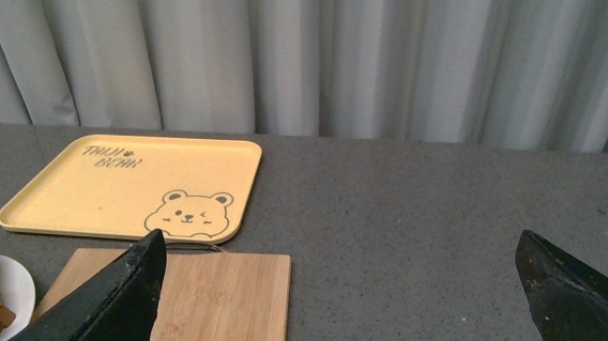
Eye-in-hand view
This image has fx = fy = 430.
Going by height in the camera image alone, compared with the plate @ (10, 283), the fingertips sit higher.
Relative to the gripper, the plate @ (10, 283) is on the left.
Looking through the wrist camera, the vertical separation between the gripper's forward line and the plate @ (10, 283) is 25.7 centimetres down.
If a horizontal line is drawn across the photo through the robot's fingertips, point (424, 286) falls below it.
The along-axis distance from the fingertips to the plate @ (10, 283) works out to 21.4 centimetres.
